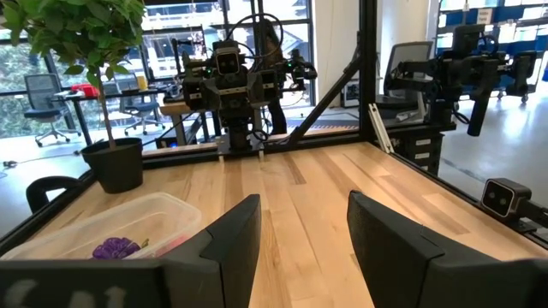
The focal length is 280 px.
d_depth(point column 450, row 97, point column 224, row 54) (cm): 23
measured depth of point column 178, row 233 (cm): 28
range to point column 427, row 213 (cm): 44
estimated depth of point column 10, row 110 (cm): 389
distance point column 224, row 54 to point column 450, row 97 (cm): 65
